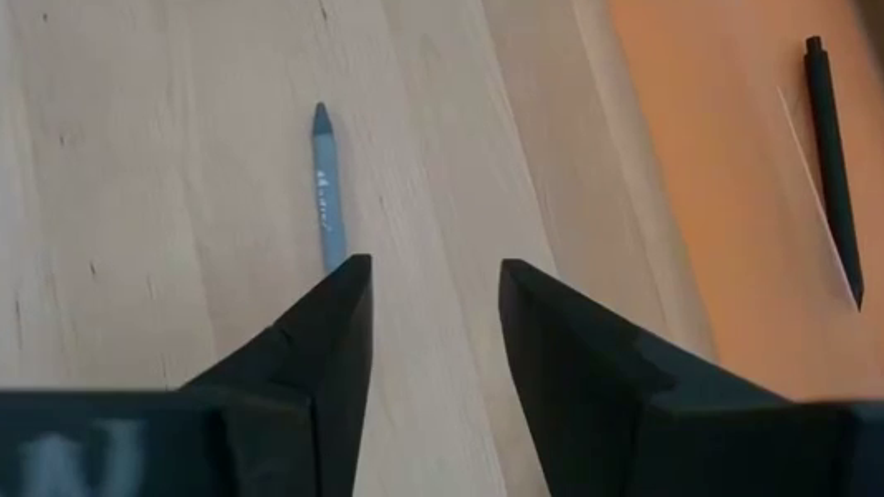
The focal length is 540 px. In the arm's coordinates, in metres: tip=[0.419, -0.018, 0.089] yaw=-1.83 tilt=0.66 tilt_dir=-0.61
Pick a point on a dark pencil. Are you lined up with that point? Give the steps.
Dark pencil: at (816, 58)
Where the gripper would land if lowered vertically: (337, 311)
Offset right in the image ≈ 0.256 m
Offset up in the image ≈ 0.135 m
Image right, in the arm's axes = (cos(yaw), sin(yaw)) = (cos(-1.83), sin(-1.83)) = (-0.256, -0.967)
Image up, in the arm's axes = (-sin(yaw), cos(yaw)) = (0.967, -0.256)
Move = offset right × image right + offset up × image up = 0.256 × (-0.256, -0.967) + 0.135 × (0.967, -0.256) = (0.065, -0.282) m
Target = tip + move = (0.419, -0.018) + (0.065, -0.282) = (0.484, -0.300) m
Distance to move = √(0.065² + (-0.282)²) = 0.289 m
Lined up (within 0.02 m)? 0.289 ≥ 0.02, so no
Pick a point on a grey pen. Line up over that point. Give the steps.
Grey pen: at (323, 143)
Where the gripper would land if lowered vertically: (337, 311)
Offset right in the image ≈ -0.007 m
Offset up in the image ≈ 0.063 m
Image right, in the arm's axes = (cos(yaw), sin(yaw)) = (cos(-1.83), sin(-1.83)) = (-0.256, -0.967)
Image up, in the arm's axes = (-sin(yaw), cos(yaw)) = (0.967, -0.256)
Move = offset right × image right + offset up × image up = -0.007 × (-0.256, -0.967) + 0.063 × (0.967, -0.256) = (0.063, -0.009) m
Target = tip + move = (0.419, -0.018) + (0.063, -0.009) = (0.482, -0.027) m
Distance to move = √(0.063² + (-0.009)²) = 0.064 m
Lined up already (within 0.02 m)? 0.064 ≥ 0.02, so no
